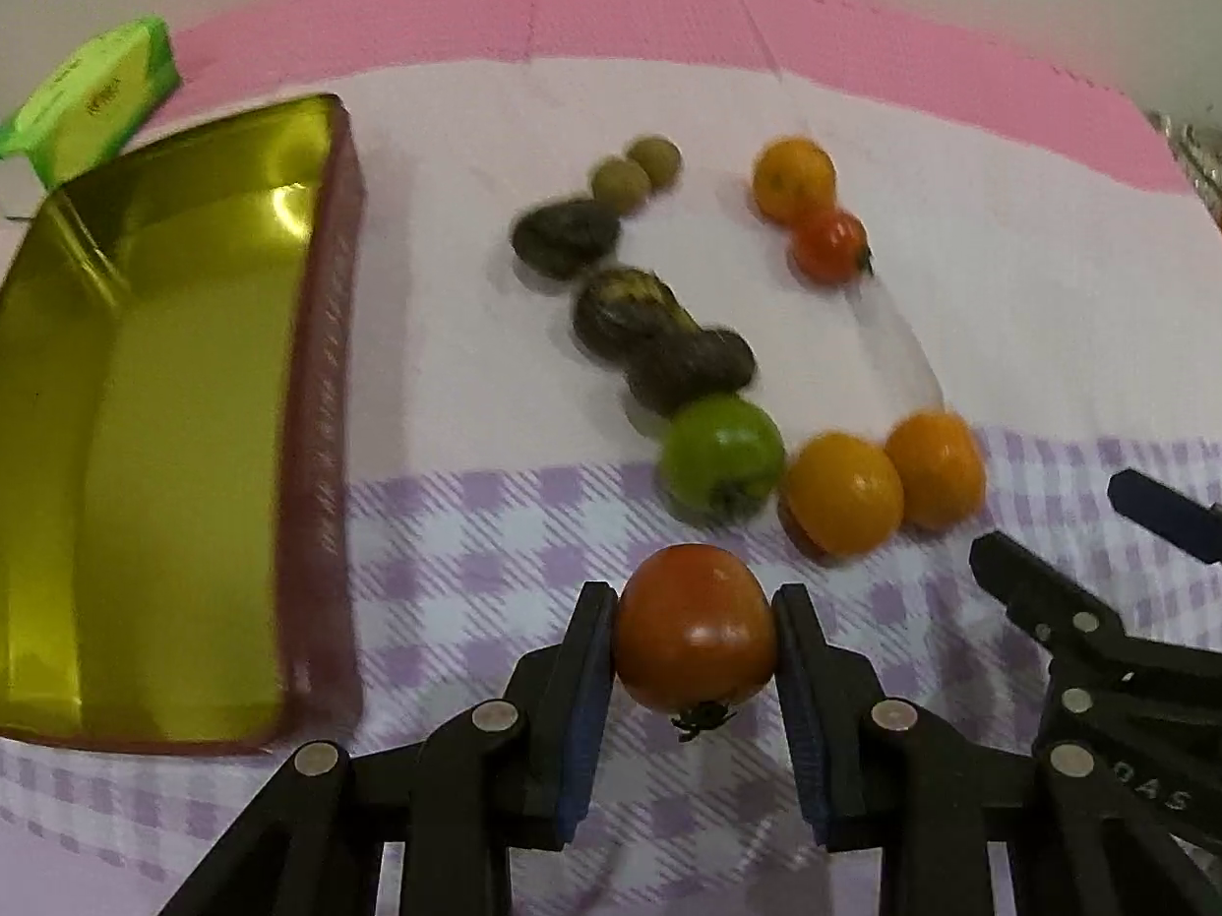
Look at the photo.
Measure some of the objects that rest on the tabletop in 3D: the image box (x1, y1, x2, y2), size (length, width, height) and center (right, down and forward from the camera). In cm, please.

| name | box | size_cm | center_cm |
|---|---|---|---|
| green tomato | [659, 395, 785, 523] | [3.3, 3.1, 3.1] | [3.1, 0.4, 18.0] |
| orange fruit | [782, 432, 903, 557] | [3.6, 3.0, 2.9] | [6.8, 1.4, 17.9] |
| dark avocado | [627, 328, 757, 416] | [3.6, 1.9, 3.4] | [2.4, -2.2, 18.9] |
| dark avocado | [511, 199, 621, 280] | [3.8, 1.9, 2.9] | [-1.8, -7.5, 21.1] |

